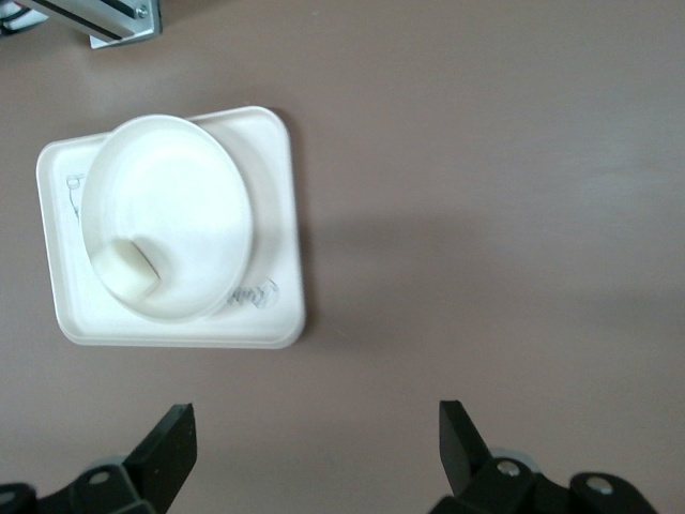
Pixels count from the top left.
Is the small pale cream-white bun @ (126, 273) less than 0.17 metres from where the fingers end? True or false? False
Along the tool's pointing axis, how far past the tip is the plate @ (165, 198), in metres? 0.265 metres
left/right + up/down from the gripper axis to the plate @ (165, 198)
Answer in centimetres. Left 16.7 centimetres / up 9.0 centimetres
